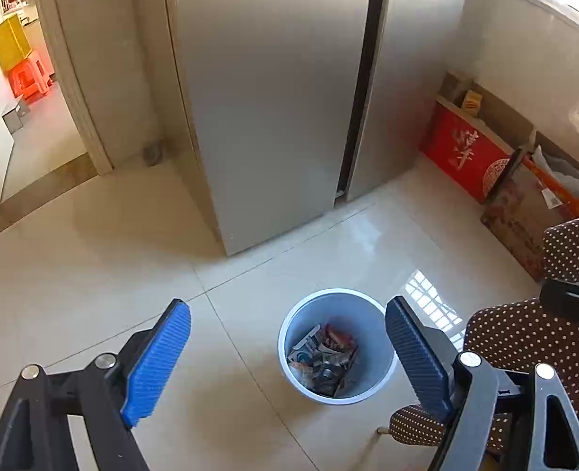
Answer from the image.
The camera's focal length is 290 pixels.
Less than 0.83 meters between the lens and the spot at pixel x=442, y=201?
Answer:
no
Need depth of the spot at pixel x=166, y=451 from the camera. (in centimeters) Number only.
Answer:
57.2
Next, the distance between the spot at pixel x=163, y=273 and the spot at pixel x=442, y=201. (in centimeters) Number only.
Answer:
113.2
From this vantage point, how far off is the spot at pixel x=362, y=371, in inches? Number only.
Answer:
25.9
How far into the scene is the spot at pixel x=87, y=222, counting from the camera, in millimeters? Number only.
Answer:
996
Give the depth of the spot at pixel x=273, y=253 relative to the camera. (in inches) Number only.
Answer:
37.7
